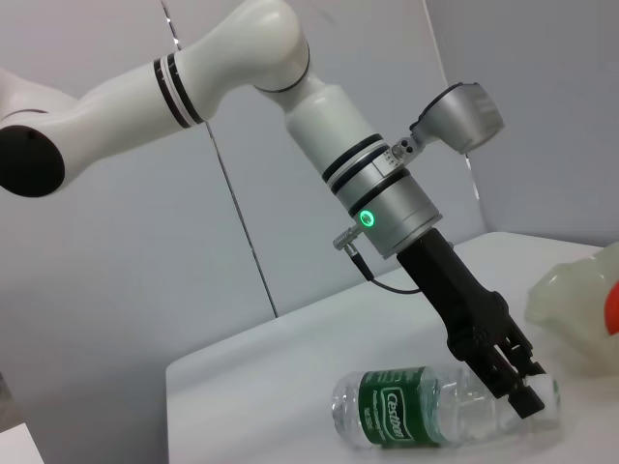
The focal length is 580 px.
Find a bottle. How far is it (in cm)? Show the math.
Pixel: (420, 406)
Edges: (332, 413), (559, 399)
Size in the image = sqrt((559 - 332)^2 + (413 - 399)^2) = 227 px
Actual size ≈ 19.1 cm
Distance from the camera = focal length * actual size / size in the image = 580 * 19.1 / 227 = 48.8 cm
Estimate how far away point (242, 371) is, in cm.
76.8
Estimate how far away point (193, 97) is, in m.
0.480
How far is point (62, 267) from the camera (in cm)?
85.4
